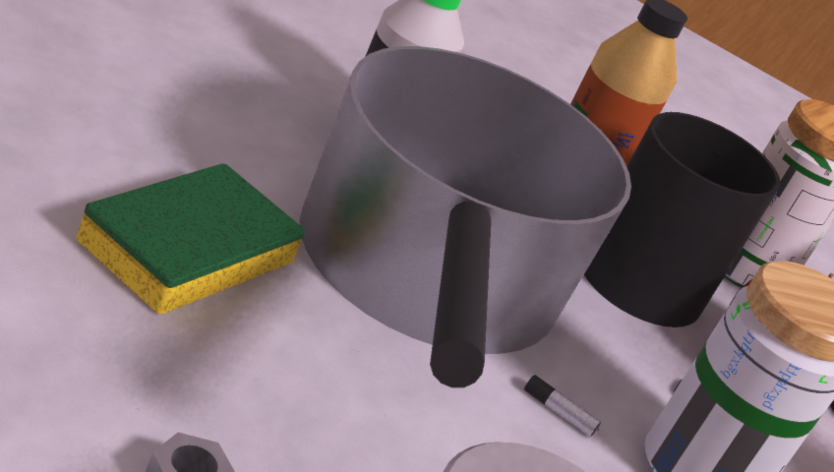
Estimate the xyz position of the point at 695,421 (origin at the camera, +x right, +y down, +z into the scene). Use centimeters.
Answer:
(14.2, 9.5, 71.3)

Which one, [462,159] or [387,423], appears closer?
[387,423]

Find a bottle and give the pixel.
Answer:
(632, 76)

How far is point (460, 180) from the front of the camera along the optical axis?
2.933ft

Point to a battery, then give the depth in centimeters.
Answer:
[563,406], 75.0 centimeters

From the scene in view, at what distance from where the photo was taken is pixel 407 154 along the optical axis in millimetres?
881

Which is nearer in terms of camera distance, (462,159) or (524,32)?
(462,159)

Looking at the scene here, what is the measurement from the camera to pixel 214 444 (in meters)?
0.62

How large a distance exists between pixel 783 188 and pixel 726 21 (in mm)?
2883

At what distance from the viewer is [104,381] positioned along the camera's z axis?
0.65 m

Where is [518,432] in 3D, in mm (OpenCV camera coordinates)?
(53, 103, 732)

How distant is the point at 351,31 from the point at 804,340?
484 millimetres

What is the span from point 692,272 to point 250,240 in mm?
279

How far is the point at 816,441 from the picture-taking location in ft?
2.73

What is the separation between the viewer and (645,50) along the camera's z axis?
0.92 meters

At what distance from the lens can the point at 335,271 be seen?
0.77m

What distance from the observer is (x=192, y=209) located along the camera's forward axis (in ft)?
2.43

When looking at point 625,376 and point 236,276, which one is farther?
point 625,376

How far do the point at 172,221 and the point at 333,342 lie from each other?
0.10 meters
